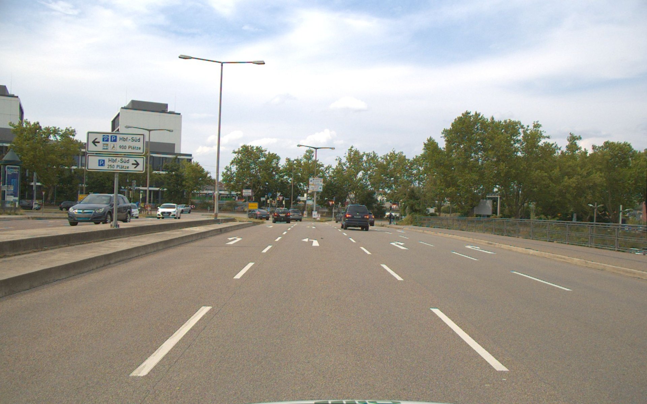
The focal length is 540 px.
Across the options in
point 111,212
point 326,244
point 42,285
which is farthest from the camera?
point 111,212

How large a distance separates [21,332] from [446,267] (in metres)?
10.0

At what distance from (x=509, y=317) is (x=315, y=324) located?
283cm

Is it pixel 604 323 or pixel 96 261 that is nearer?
pixel 604 323

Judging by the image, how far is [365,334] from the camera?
643cm

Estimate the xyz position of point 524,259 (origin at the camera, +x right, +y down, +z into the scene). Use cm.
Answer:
(625, 186, 1740)

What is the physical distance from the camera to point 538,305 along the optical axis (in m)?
8.75

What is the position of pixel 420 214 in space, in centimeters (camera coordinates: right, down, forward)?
(999, 162, 5945)

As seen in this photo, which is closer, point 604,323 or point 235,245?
point 604,323

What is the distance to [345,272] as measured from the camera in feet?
39.3

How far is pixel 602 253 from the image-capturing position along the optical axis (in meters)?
19.3

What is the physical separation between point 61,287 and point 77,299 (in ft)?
5.03

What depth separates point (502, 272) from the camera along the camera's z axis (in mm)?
13340

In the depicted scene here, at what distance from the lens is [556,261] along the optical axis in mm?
17550

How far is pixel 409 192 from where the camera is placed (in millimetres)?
67284

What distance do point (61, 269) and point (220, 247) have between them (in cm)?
781

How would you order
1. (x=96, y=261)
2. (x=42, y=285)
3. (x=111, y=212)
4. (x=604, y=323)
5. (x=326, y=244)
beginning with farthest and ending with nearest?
(x=111, y=212), (x=326, y=244), (x=96, y=261), (x=42, y=285), (x=604, y=323)

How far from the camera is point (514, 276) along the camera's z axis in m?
12.5

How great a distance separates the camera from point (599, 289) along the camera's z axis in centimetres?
1110

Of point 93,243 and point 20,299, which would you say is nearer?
point 20,299

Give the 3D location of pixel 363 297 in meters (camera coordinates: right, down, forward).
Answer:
(0.56, 1.53, 8.83)

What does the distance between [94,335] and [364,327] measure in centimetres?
315

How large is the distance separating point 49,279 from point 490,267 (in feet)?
34.3
